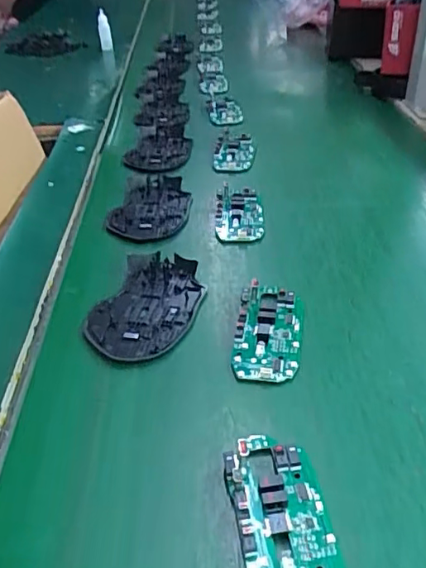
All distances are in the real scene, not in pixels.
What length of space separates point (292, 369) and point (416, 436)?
84 millimetres

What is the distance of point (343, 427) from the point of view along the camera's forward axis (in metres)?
0.320

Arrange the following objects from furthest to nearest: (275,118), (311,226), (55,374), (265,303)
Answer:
(275,118)
(311,226)
(265,303)
(55,374)

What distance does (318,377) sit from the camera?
1.159ft

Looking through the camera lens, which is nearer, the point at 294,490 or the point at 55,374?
the point at 294,490

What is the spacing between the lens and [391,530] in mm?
268

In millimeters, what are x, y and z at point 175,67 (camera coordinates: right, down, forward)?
(-51, -296, 753)

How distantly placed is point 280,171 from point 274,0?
1.223 feet

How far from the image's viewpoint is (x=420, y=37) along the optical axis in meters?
0.658

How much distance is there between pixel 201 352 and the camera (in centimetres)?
37.2

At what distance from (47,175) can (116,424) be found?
0.319 m

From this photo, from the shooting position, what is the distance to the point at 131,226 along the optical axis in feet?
1.607

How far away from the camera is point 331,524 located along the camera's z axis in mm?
270

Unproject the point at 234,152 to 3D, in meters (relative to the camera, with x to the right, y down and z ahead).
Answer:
(0.023, -0.141, 0.587)

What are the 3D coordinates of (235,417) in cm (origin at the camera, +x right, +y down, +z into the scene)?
(1.4, 8.0, 33.0)

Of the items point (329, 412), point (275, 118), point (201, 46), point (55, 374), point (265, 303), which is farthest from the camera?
point (201, 46)

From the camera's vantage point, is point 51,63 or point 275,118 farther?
point 51,63

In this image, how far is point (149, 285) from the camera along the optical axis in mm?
427

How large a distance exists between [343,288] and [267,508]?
0.647 ft

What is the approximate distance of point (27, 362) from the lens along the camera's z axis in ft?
1.232

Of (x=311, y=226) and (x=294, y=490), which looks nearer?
(x=294, y=490)

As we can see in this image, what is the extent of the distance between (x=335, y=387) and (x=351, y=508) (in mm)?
85

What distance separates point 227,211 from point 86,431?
24.9 centimetres
